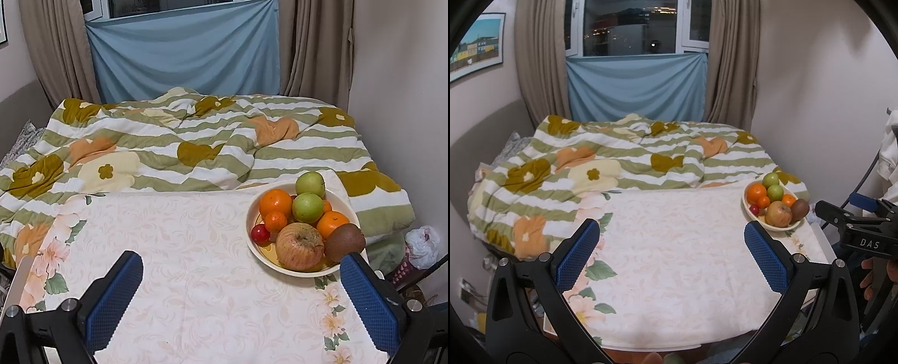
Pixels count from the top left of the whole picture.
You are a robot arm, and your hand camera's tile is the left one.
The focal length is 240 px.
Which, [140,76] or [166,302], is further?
[140,76]

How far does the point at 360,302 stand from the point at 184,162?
814 millimetres

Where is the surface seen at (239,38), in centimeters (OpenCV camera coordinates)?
(8.7, -92.7, 131.5)

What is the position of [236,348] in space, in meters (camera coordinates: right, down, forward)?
(0.013, 0.220, 0.256)

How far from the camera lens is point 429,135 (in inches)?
23.39

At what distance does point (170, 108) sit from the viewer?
3.956 ft

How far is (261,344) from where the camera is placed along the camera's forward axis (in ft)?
0.843

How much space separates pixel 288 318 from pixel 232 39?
152.9 centimetres

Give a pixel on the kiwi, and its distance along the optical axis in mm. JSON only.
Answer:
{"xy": [345, 237], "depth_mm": 291}

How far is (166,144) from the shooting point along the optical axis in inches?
36.40

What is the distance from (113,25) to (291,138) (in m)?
1.391

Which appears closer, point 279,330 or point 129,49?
point 279,330

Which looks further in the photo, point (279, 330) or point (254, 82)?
point (254, 82)

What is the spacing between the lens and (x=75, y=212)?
470 mm

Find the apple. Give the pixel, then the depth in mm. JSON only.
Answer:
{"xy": [298, 246], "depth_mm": 295}

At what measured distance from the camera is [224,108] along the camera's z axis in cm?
118.5

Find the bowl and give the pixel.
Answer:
(268, 252)

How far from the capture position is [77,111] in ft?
3.402

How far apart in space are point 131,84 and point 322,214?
5.311 feet

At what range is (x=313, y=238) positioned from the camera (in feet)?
1.007
